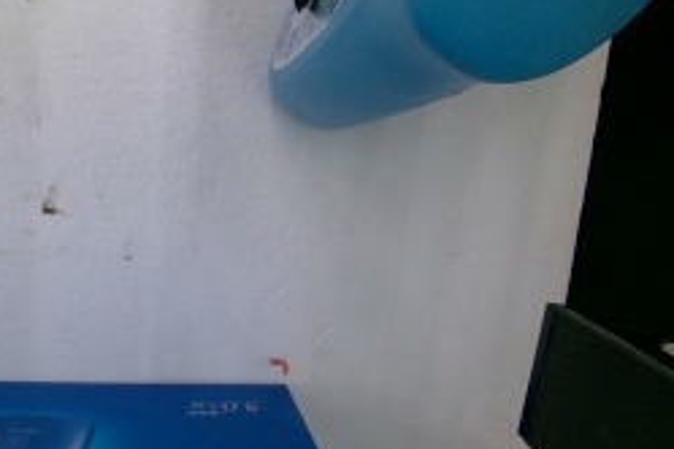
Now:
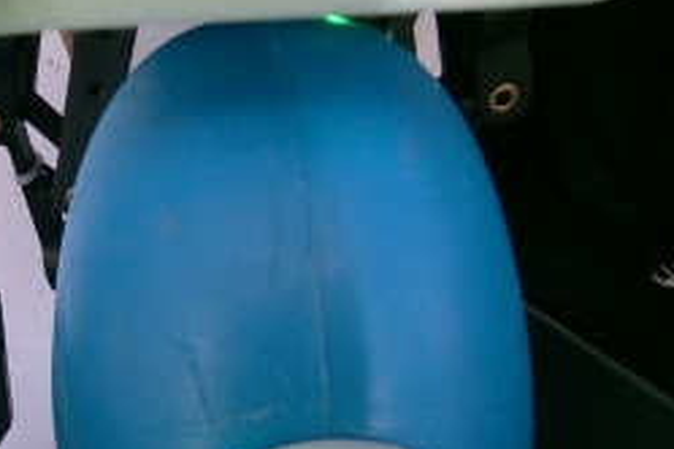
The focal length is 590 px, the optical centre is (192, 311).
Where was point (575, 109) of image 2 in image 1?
out of view
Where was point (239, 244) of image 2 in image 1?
out of view
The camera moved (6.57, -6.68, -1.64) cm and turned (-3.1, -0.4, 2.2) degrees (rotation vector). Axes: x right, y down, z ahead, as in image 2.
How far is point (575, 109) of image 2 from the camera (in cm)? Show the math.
Same point in image 1: out of view, so can't triangulate
Estimated depth: about 32.6 cm
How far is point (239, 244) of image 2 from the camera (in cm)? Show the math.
Same point in image 1: out of view, so can't triangulate
Estimated depth: about 5.6 cm
